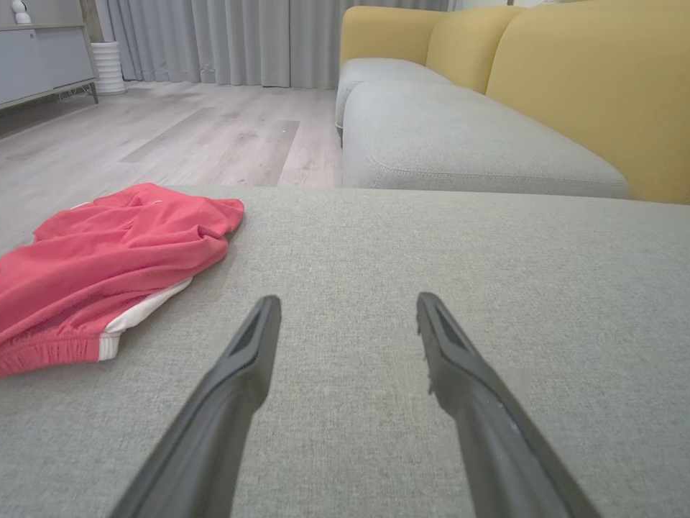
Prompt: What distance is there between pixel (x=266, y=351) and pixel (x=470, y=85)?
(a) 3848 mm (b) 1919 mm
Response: b

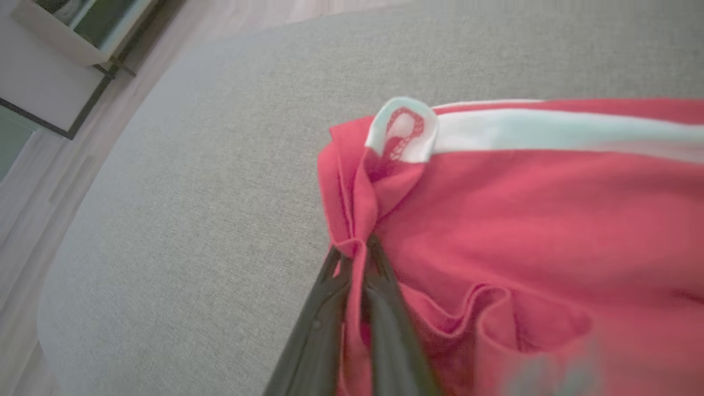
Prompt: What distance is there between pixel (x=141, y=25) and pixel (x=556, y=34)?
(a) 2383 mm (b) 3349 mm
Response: a

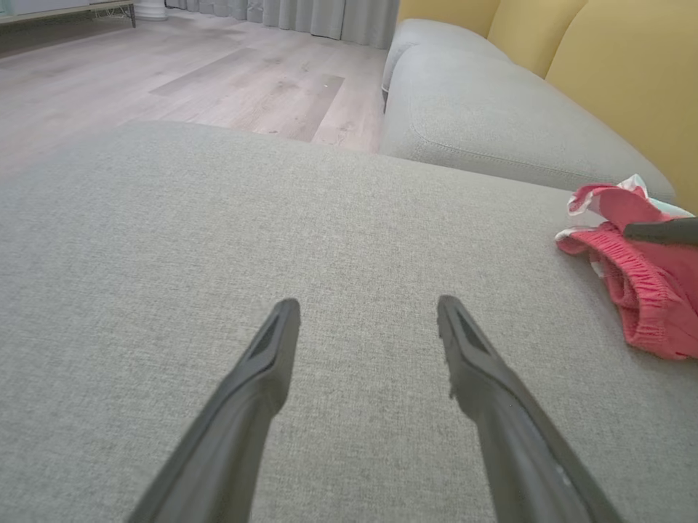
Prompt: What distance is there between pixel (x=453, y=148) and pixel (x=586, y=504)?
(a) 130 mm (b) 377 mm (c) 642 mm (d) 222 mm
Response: c

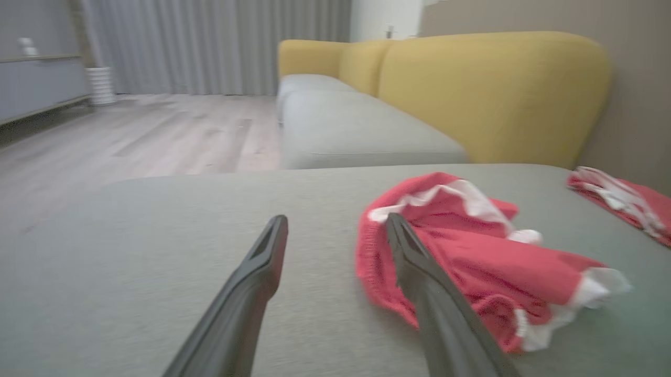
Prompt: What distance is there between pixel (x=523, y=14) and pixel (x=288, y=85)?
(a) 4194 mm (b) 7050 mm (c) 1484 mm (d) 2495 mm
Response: c

